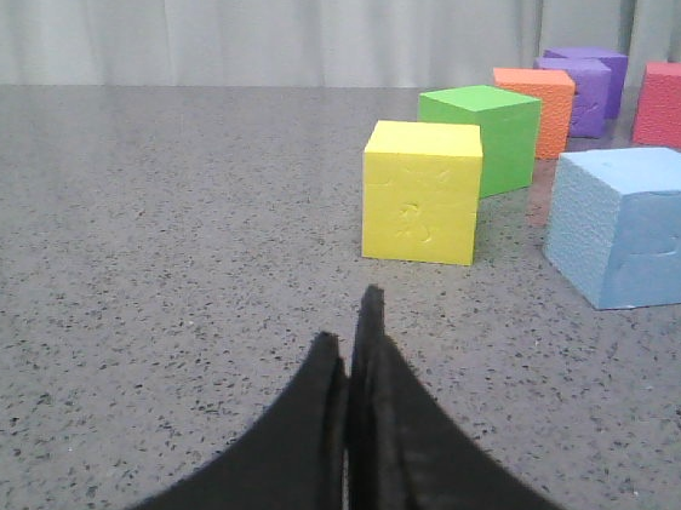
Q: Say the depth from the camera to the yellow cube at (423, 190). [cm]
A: About 30.4 cm from the camera.
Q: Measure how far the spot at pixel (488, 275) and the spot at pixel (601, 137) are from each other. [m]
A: Estimated: 0.297 m.
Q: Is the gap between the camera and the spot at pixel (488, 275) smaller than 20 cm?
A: nope
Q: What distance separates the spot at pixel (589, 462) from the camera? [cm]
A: The spot at pixel (589, 462) sits about 19.8 cm away.
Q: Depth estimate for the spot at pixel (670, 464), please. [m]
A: I'd say 0.197 m.
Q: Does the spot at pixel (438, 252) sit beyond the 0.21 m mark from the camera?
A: yep
